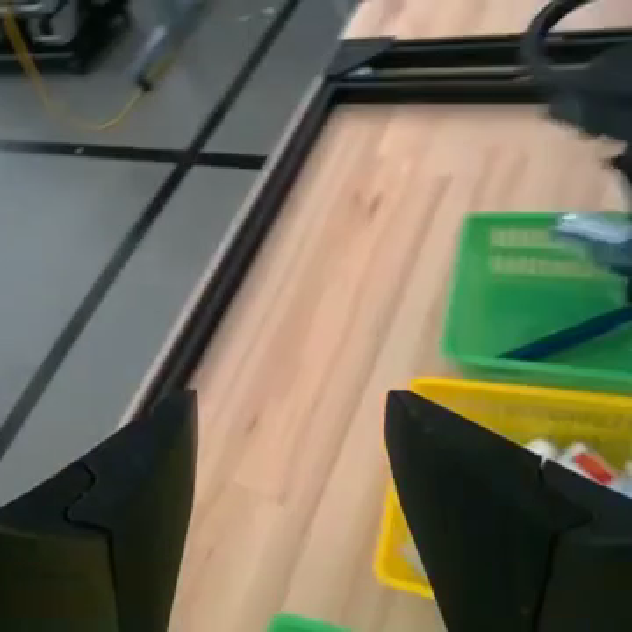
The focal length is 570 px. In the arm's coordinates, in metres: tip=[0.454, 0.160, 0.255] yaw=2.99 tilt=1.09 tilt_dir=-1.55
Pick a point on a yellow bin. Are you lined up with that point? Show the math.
Yellow bin: pixel (525, 413)
Going straight down, the gripper lands: below the picture
Offset right in the picture ≈ 0.080 m
Offset up in the picture ≈ 0.105 m
Picture right, in the arm's axes = (cos(yaw), sin(yaw)) = (cos(2.99), sin(2.99)) = (-0.989, 0.151)
Picture up, in the arm's axes = (-sin(yaw), cos(yaw)) = (-0.151, -0.989)
Move = offset right * picture right + offset up * picture up = 0.080 * (-0.989, 0.151) + 0.105 * (-0.151, -0.989) = (-0.095, -0.092) m
New position = tip + move = (0.454, 0.160) + (-0.095, -0.092) = (0.359, 0.068) m
Length of the move = sqrt((-0.095)^2 + (-0.092)^2) = 0.132 m
Lined up (within 0.02 m)? 0.132 >= 0.02, so no
